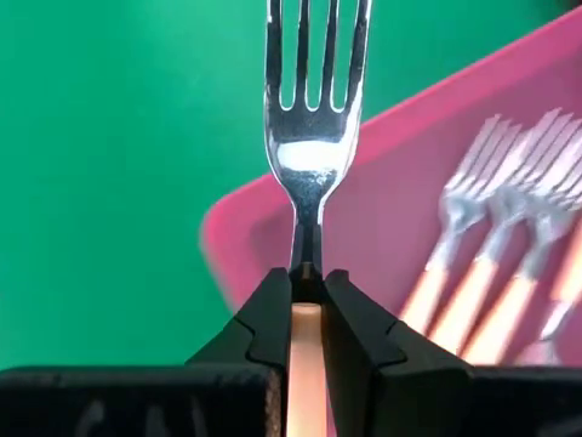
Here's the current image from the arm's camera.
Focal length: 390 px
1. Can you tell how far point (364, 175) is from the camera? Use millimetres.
249mm
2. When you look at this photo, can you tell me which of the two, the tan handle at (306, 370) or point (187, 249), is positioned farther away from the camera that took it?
point (187, 249)
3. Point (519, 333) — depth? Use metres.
0.232m
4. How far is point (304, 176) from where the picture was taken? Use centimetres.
11.0cm
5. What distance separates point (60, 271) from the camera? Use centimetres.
25.0cm
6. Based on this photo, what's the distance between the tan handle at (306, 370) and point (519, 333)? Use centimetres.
19.5cm
